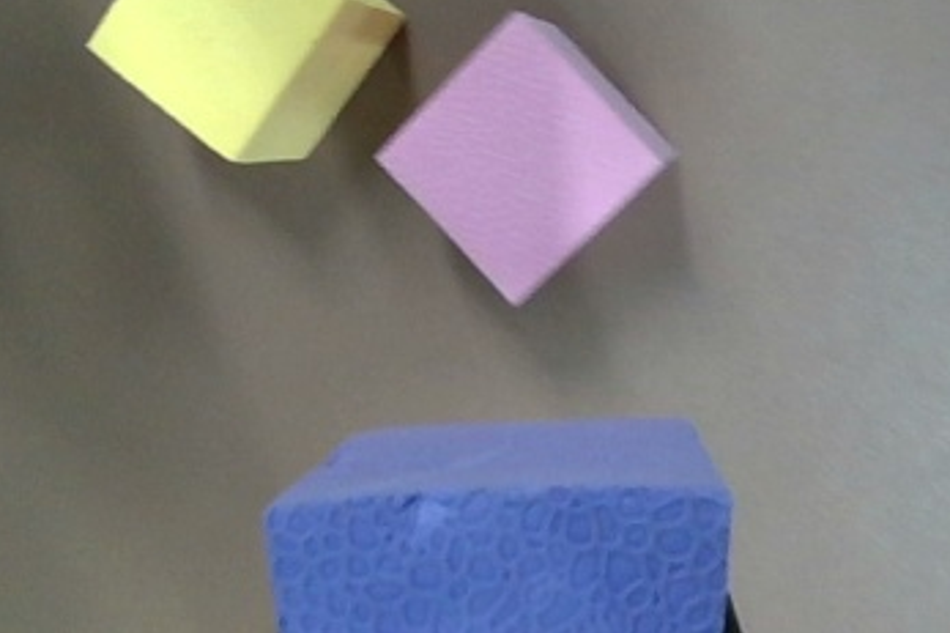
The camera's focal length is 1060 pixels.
Prompt: Suppose one were moved onto the camera's line of sight to the other, both keeping their distances. Which of the purple block @ (505, 593) or the yellow block @ (242, 31) would be blocked?
Response: The yellow block.

Prompt: With x increasing rightward in the image, would sorting the list [the yellow block @ (242, 31), the purple block @ (505, 593)] by ascending x leave it unchanged?
Response: Yes.

Prompt: If the image centre were the origin and the x-axis pointed right, would the yellow block @ (242, 31)'s x value be positive or negative?
Response: Negative.

Prompt: With y growing downward, would a filter keeping objects whose y is greater than the y of the purple block @ (505, 593) keep the textured pink foam cube @ (521, 154)?
Response: No.

